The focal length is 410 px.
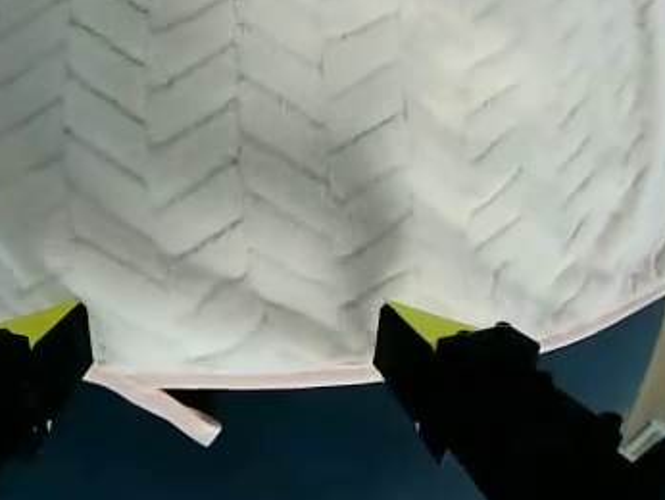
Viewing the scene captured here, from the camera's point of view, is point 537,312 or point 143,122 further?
point 537,312

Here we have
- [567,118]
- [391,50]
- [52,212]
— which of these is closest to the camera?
[52,212]

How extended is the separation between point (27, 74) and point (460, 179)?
142 mm

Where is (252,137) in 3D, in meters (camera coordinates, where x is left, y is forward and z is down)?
(0.022, 0.109, -0.031)

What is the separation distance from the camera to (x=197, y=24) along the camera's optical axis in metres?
0.097

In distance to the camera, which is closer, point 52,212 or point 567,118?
point 52,212

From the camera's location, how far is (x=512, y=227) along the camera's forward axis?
0.142 m

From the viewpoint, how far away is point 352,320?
0.128 meters

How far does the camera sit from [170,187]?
104 mm

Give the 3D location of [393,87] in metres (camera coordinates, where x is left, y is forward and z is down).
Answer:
(-0.020, 0.118, -0.049)

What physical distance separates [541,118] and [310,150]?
0.315ft

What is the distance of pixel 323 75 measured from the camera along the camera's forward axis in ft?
0.365

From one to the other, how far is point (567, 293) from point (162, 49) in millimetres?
186

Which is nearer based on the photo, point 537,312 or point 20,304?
point 20,304

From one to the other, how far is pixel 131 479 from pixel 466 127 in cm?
17.3

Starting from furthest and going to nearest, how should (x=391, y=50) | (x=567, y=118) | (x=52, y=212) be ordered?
(x=567, y=118) > (x=391, y=50) > (x=52, y=212)

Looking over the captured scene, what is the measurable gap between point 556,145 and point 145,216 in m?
0.153

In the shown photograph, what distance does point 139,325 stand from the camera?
4.26 inches

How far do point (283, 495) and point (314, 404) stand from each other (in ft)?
0.153

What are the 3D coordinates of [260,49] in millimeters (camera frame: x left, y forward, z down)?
(19, 104, -57)

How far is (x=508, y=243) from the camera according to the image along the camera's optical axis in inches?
5.61

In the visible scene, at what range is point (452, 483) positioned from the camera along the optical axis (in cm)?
16.9

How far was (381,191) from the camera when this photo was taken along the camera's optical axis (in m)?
0.123
